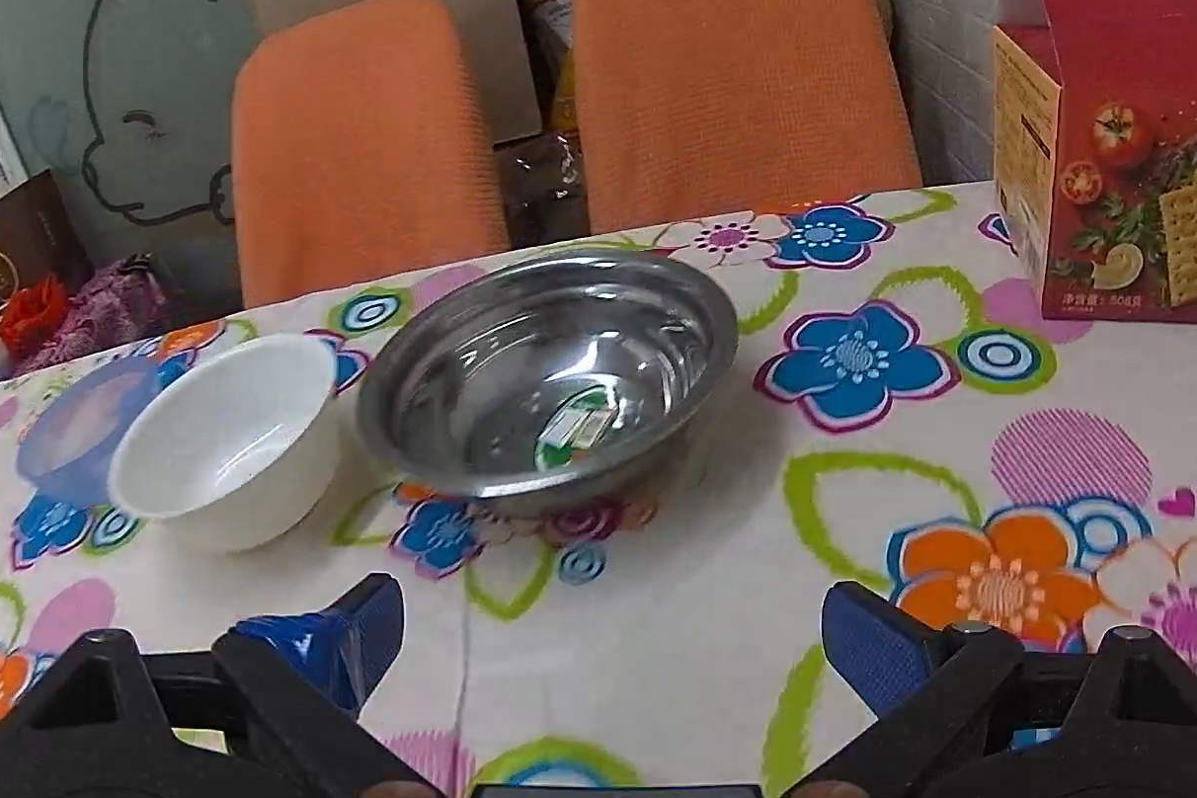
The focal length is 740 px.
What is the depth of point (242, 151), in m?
0.831
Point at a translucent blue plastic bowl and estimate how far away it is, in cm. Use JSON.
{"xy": [79, 413], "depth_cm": 35.4}
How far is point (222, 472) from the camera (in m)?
0.329
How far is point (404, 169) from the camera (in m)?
0.805
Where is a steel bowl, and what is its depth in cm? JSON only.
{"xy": [534, 390], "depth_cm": 31.1}
